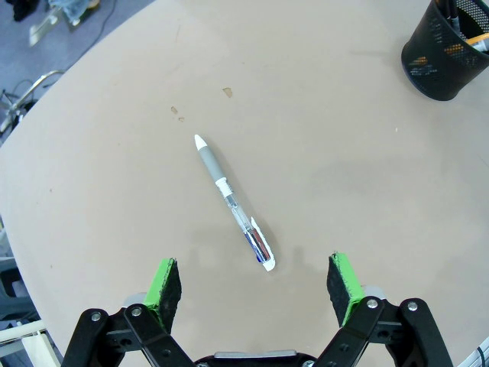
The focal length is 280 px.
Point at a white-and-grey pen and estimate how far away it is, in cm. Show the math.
Location: (250, 228)
Edges: (197, 134), (272, 269)
Apparent span = sqrt((272 - 197)**2 + (269 - 134)**2) = 154 px
True span ~ 13.9 cm
Distance = focal length * true span / apparent span = 280 * 13.9 / 154 = 25.3 cm
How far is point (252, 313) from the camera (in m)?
0.236
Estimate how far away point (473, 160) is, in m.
0.218
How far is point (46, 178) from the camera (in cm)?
28.6
